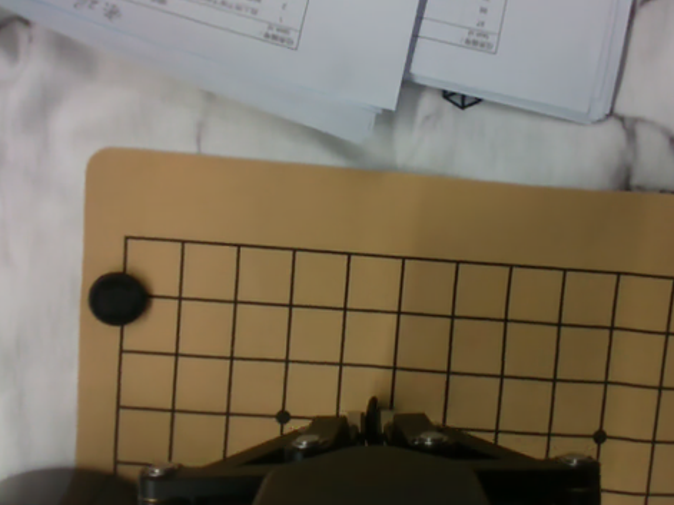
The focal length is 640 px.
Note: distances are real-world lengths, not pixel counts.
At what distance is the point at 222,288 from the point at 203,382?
0.040 meters

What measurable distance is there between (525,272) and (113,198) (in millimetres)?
170

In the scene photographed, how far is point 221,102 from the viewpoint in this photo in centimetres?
26.0

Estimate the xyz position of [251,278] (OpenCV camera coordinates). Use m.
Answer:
(-0.035, 0.011, 0.268)

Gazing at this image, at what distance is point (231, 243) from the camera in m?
0.267

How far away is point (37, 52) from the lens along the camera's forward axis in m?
0.261

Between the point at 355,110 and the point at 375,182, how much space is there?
0.105 ft

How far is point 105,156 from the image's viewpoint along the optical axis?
0.868ft

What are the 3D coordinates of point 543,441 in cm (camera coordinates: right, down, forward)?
(8.7, 8.0, 27.0)

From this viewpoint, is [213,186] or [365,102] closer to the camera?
[365,102]

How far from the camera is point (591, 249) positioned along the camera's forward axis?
26.1cm

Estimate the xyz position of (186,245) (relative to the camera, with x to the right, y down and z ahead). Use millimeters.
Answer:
(-61, -3, 267)

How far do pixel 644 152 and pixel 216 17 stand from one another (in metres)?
0.176

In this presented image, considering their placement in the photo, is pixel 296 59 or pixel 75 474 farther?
pixel 75 474

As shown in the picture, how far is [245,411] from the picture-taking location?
0.273m

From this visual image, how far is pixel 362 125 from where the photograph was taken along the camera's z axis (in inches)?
9.56

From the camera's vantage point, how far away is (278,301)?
268 millimetres

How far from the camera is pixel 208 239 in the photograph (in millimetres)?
267

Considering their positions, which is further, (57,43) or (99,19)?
(57,43)

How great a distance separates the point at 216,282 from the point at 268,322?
0.027m

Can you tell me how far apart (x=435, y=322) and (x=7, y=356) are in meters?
0.174
